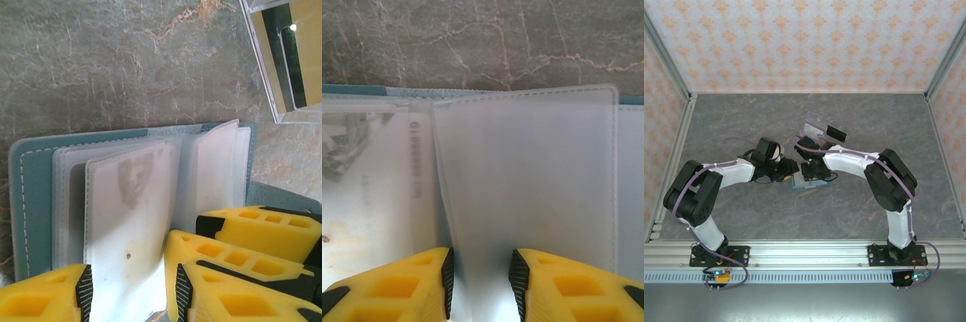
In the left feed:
(1) Teleop question: on the wrist feed, do I drive up or down to aim at the cover at pixel x=34, y=215?
Solution: Up.
(2) How far across, left or right, is the cover at pixel x=34, y=215 from the jaws?
Solution: 3.2cm to the left.
(3) Depth to the cover at pixel x=34, y=215, please.
Solution: Approximately 9.0cm.
